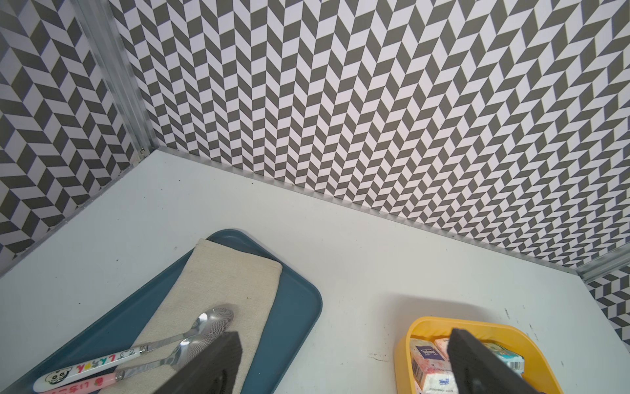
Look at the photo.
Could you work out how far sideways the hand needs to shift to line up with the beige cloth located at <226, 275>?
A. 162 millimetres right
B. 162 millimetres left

B

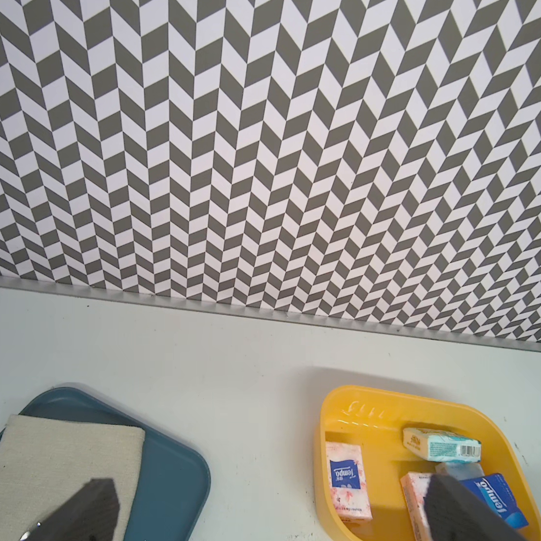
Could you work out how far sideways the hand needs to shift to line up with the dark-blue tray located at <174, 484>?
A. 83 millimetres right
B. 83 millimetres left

B

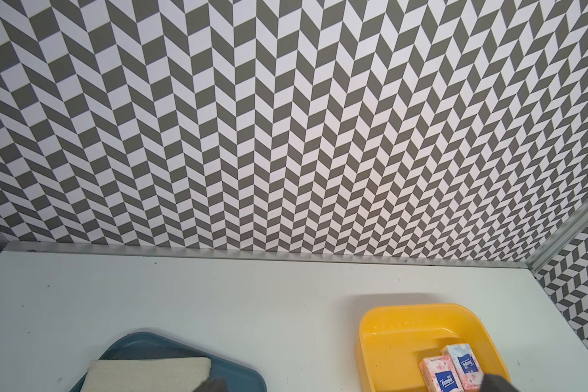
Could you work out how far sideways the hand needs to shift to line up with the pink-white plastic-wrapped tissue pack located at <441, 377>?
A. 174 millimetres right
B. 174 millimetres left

A

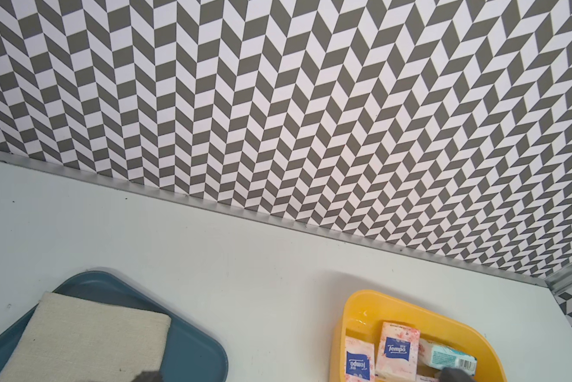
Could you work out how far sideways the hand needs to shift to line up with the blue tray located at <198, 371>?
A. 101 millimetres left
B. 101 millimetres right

A

